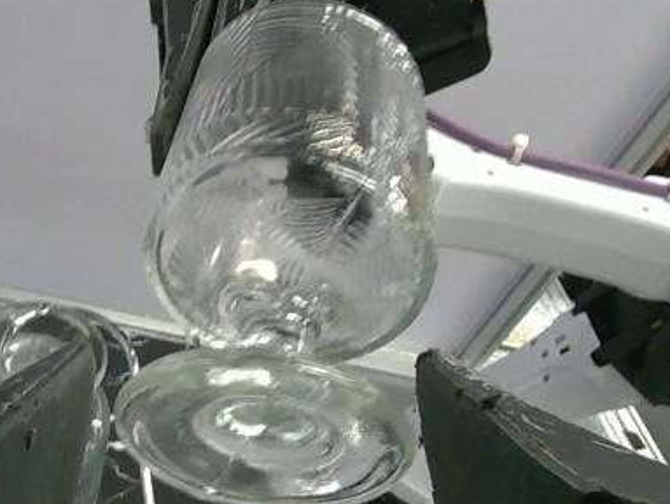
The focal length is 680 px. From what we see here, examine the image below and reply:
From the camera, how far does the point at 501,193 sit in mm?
390

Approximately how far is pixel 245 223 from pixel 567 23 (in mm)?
639

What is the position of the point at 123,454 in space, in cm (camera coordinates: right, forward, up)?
(-20.1, 62.5, -19.2)

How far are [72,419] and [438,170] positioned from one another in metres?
0.287

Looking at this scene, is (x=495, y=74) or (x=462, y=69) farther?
(x=495, y=74)

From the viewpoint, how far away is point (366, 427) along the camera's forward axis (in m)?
0.127

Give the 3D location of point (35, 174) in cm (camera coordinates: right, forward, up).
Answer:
(-31.5, 69.1, 8.2)

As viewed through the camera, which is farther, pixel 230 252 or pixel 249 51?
pixel 249 51

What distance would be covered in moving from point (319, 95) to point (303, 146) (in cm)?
1.8

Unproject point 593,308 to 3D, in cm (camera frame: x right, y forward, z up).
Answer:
(17.5, 48.5, -3.9)

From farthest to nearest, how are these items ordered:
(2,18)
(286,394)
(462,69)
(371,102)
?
1. (2,18)
2. (462,69)
3. (371,102)
4. (286,394)

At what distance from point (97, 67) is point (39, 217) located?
0.192 metres

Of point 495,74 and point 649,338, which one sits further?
point 495,74

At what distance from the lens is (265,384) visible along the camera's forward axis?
126 millimetres

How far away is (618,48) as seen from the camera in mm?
717

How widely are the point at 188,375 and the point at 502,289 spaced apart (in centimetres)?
80.5

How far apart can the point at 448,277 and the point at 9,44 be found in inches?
22.11

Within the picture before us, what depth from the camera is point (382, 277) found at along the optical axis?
5.55 inches

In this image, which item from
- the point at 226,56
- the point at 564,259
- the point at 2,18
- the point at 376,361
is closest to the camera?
the point at 226,56

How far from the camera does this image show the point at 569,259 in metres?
0.421

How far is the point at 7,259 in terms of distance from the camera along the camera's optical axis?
75.0 cm

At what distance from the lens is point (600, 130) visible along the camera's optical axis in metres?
0.774

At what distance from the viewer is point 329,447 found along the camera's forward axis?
128mm
